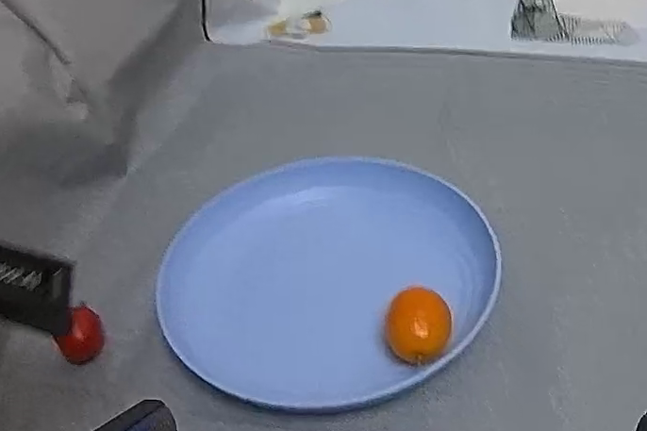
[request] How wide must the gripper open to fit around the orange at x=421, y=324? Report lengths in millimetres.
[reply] 34 mm
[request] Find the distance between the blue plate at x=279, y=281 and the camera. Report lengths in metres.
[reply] 0.409 m
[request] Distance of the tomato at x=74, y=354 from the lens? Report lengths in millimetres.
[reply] 369 mm
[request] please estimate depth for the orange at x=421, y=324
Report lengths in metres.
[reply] 0.351 m
